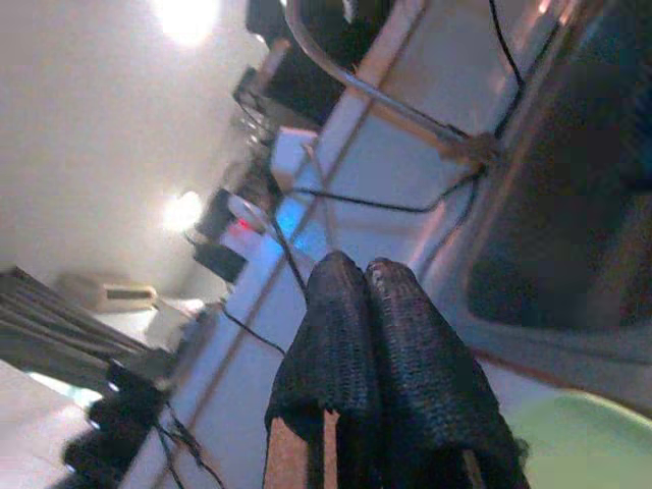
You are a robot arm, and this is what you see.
lens-to-spot at pixel (411, 347) distance: 6.5 cm
measured distance the spot at pixel (198, 447) to the spot at pixel (326, 234): 33.6 cm
the spot at pixel (411, 347) / the spot at pixel (406, 82) distance: 62.8 cm
range offset the spot at pixel (406, 82) behind the spot at pixel (397, 294): 54.9 cm
the spot at pixel (233, 375) to the spot at pixel (397, 294) dist: 54.0 cm
